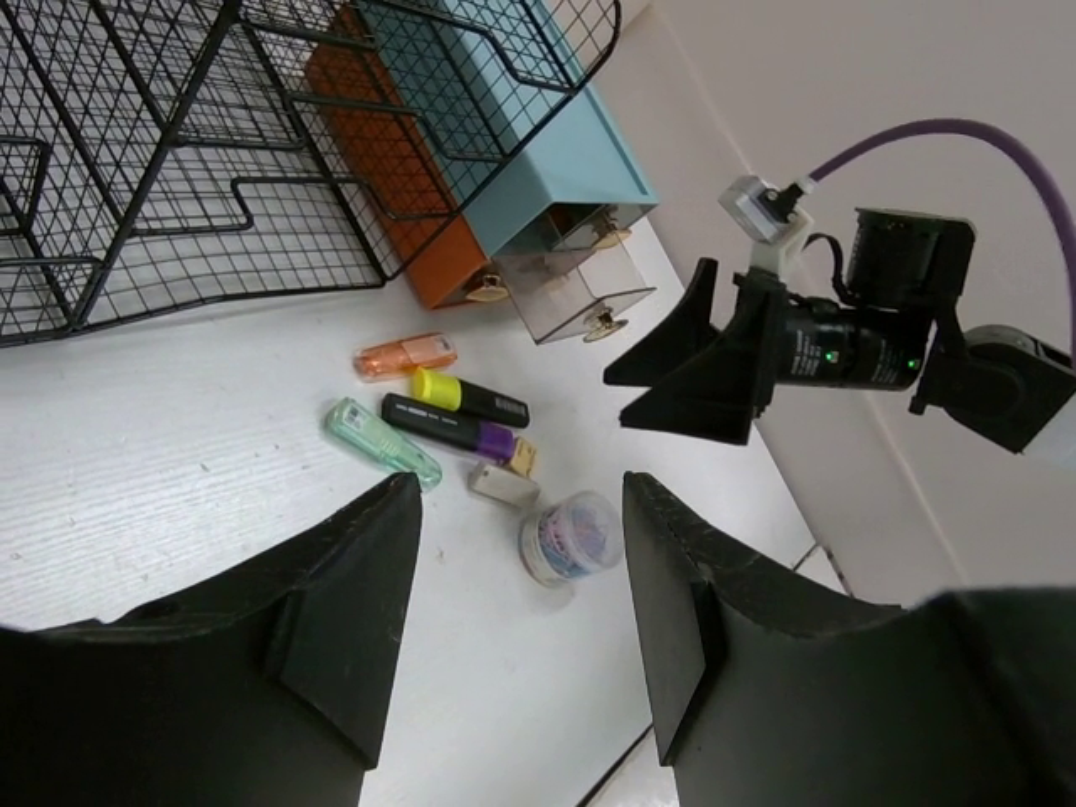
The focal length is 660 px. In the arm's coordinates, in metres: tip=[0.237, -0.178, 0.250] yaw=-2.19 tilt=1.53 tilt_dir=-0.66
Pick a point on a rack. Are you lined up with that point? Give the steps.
Rack: at (189, 167)
Where the gripper would land if lowered vertically: (174, 686)
Error right in the image: about -0.088 m (measured parallel to the ground, though from here the point appears right of the landing spot)
Error up in the image: about 0.304 m
Image right, in the arm's axes = (cos(yaw), sin(yaw)) = (cos(-2.19), sin(-2.19)) = (-0.580, -0.814)
Image up, in the arm's axes = (-sin(yaw), cos(yaw)) = (0.814, -0.580)
Move = error right * image right + error up * image up = -0.088 * (-0.580, -0.814) + 0.304 * (0.814, -0.580) = (0.298, -0.105) m
New position = tip + move = (0.237, -0.178) + (0.298, -0.105) = (0.535, -0.283) m
Length of the move = sqrt(0.298^2 + (-0.105)^2) = 0.316 m
Lined up (within 0.02 m)? 0.316 >= 0.02, so no
